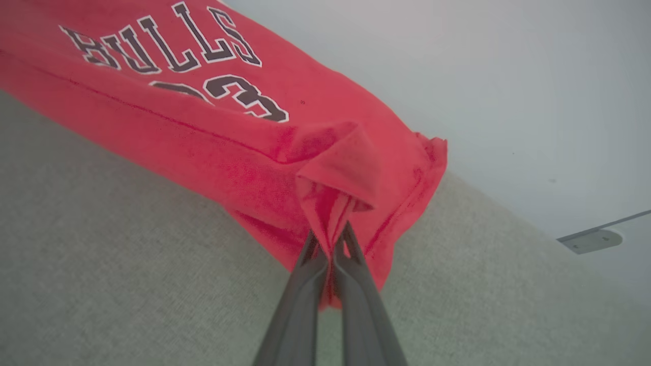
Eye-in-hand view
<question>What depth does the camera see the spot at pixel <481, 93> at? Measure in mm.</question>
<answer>approximately 318 millimetres</answer>
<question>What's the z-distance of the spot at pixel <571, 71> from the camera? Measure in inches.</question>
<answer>approximately 10.0 inches</answer>
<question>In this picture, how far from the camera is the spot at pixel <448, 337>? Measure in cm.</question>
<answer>approximately 17.4 centimetres</answer>
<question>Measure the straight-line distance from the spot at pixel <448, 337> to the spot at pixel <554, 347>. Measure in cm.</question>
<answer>approximately 9.9 centimetres</answer>
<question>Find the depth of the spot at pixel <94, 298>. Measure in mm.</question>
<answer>approximately 145 millimetres</answer>
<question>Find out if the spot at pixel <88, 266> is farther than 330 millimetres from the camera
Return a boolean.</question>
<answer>false</answer>
